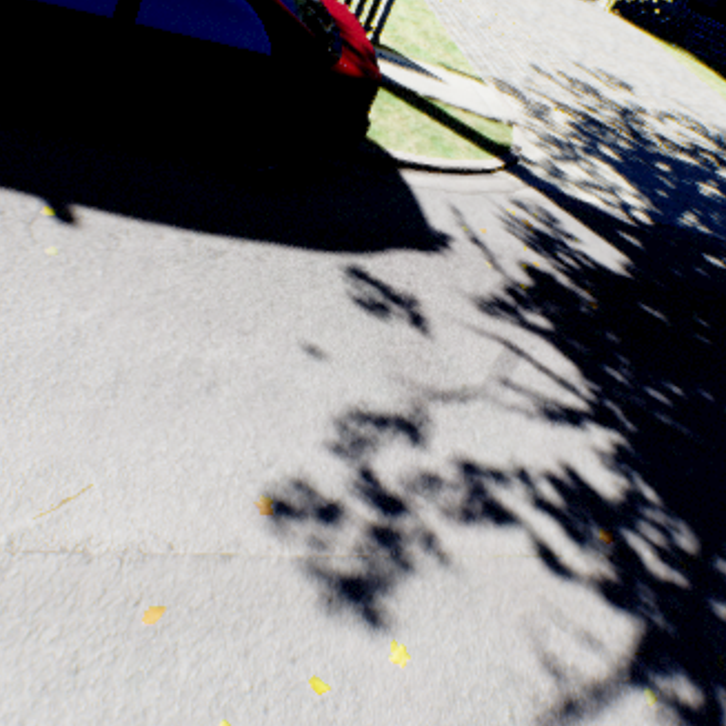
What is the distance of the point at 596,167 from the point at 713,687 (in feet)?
24.0

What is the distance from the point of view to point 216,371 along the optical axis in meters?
4.41

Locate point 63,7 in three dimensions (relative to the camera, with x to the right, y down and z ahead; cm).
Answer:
(-206, -245, 467)

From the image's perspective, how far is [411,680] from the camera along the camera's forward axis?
3.57 metres

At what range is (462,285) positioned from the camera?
20.4 feet

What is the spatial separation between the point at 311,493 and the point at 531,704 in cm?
150

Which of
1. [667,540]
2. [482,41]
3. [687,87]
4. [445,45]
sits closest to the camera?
[667,540]

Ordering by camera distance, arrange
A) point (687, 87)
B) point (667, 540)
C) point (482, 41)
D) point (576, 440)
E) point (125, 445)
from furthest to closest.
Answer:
point (687, 87) > point (482, 41) > point (576, 440) > point (667, 540) > point (125, 445)

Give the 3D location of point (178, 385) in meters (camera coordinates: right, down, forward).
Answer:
(-1.06, 0.10, 4.23)

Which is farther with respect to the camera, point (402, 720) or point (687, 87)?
point (687, 87)

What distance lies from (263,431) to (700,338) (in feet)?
16.8

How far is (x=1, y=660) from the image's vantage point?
9.79ft

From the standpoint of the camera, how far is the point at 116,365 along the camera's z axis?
4.15 m

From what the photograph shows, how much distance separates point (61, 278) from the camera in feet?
14.6

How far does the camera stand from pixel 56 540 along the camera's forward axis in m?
3.37

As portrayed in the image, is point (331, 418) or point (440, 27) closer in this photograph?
point (331, 418)

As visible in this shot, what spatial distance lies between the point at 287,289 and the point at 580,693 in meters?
3.09

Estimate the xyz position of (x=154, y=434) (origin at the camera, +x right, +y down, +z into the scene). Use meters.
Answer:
(-1.11, 0.35, 3.94)

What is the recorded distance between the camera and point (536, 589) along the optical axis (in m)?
4.22

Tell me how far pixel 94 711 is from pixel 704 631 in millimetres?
3459

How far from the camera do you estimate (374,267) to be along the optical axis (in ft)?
19.3

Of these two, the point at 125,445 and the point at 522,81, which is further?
the point at 522,81

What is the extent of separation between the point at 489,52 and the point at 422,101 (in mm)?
4398
